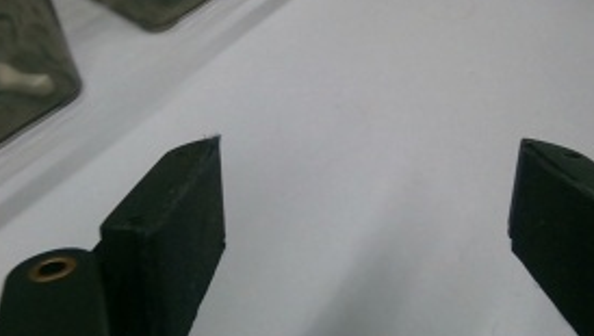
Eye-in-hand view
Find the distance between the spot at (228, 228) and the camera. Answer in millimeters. 170
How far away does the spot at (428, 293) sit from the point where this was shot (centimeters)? 15.8
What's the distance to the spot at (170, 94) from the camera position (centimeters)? 20.7
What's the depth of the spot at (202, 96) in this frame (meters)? 0.207
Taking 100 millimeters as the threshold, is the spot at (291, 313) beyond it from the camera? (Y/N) Y
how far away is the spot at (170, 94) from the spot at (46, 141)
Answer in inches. 2.0
